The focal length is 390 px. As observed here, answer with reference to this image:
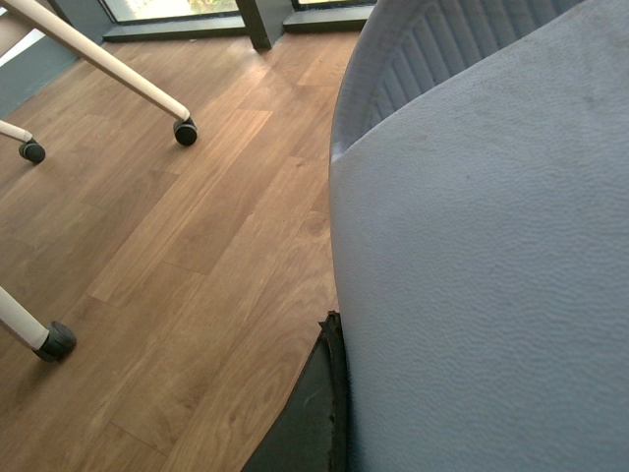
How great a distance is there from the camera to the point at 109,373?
61.9 centimetres

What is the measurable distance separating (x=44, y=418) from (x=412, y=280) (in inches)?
29.14

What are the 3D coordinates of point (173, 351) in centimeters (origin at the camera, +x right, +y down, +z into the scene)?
(-22.0, 17.2, 61.2)

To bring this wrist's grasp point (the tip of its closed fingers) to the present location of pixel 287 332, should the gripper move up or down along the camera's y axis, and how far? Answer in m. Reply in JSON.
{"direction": "down", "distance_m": 0.114}

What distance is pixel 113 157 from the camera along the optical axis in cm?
101.6

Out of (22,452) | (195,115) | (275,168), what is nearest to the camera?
(22,452)

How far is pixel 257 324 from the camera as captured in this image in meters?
0.600

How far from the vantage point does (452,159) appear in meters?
0.065

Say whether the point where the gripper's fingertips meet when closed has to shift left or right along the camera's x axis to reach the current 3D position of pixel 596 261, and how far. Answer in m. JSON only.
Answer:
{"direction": "right", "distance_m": 0.032}

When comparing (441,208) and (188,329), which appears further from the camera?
(188,329)

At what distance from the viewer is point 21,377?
66.3 cm

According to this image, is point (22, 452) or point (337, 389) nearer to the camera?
point (337, 389)

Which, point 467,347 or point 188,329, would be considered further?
point 188,329

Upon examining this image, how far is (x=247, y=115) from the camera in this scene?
0.974 metres

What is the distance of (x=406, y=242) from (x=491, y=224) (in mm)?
14

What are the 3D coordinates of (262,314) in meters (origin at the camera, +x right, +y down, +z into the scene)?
(-0.079, 0.113, 0.608)

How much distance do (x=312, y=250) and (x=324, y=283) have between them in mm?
73

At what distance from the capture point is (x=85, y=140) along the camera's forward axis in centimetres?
111.8

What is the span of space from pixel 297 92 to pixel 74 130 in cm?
70.8

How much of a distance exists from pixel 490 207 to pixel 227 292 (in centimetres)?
62.5

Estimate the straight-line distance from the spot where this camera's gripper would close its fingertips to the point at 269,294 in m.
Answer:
0.537

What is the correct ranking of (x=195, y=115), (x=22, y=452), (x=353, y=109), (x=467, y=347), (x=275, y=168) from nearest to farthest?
1. (x=467, y=347)
2. (x=353, y=109)
3. (x=22, y=452)
4. (x=275, y=168)
5. (x=195, y=115)

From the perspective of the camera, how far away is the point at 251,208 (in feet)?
2.503

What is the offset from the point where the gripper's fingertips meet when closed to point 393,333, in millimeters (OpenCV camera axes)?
(5, -5, -32)

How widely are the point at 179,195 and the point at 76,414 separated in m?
0.450

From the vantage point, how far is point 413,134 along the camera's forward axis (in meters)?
0.071

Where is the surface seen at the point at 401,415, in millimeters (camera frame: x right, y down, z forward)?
(14, 28, 63)
